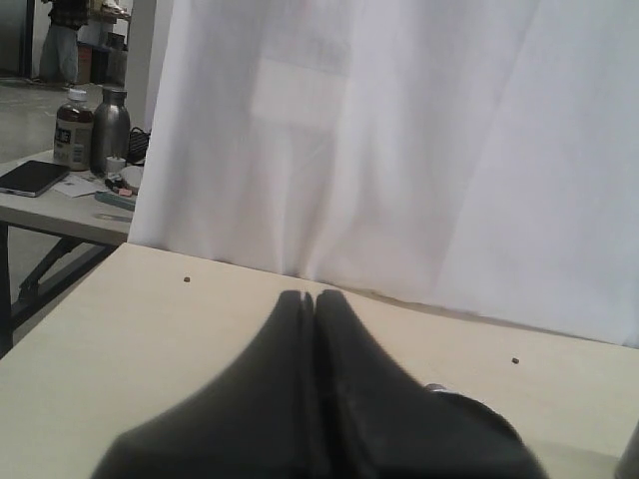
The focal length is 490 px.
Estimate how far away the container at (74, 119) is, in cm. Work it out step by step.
Physical size ≈ 16.4 cm
Edge pixels: (70, 167), (77, 89)
Size in the image = √((77 - 70)² + (167 - 89)²) = 78 px
Depth = focal length × physical size / size in the image = 490 × 16.4 / 78 = 103.0 cm
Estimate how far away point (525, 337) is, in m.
0.707
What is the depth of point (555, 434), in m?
0.512
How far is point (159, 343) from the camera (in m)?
0.518
